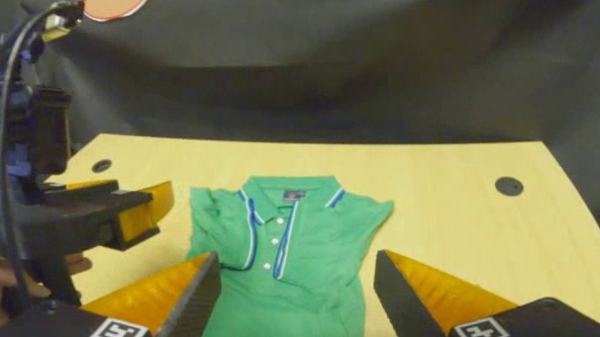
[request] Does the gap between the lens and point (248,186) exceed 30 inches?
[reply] no
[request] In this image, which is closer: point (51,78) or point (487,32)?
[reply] point (487,32)
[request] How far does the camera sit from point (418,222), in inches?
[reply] about 17.8 inches
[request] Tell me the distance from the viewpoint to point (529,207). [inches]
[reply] about 16.8 inches
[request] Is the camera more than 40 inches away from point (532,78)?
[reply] no
